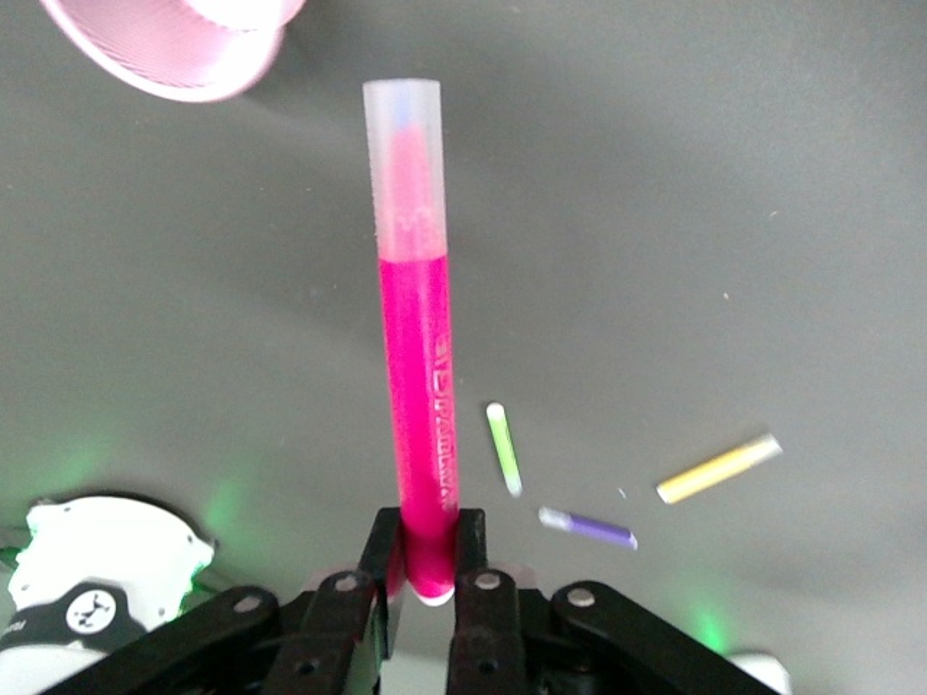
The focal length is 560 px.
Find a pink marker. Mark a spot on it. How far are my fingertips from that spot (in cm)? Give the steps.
Where the fingertips would meet: at (432, 565), depth ≈ 16.4 cm
Pink marker: at (403, 107), depth ≈ 11.5 cm
Forward = object depth − fingertip depth = 11.5 − 16.4 = -4.9 cm
Right of the fingertips ≈ -0.3 cm
Down from the fingertips ≈ -11.3 cm
Straight-line distance = √(forward² + right² + down²) = √((-4.9)² + (-0.3)² + (-11.3)²) = 12.3 cm
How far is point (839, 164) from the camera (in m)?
0.362
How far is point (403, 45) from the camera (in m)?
0.311
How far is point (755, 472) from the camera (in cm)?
58.2
